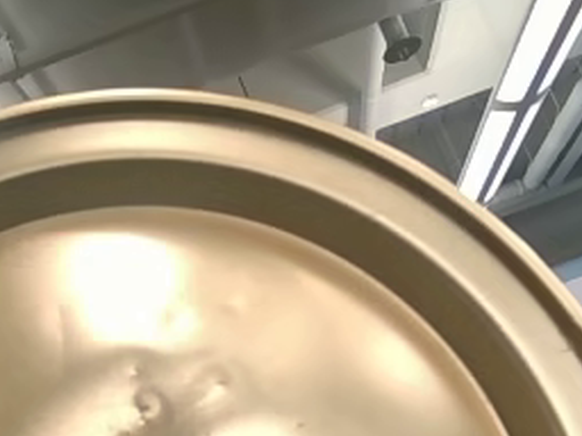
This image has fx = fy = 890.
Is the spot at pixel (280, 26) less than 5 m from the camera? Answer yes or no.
Yes.
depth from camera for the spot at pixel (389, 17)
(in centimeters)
Approximately 305.3 cm.
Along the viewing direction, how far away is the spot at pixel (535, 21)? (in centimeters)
Close to 323.3 cm.
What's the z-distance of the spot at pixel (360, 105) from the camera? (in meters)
Around 3.857 m.
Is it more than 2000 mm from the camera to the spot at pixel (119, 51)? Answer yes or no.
Yes.
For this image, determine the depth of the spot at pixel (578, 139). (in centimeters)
About 499.2 cm.
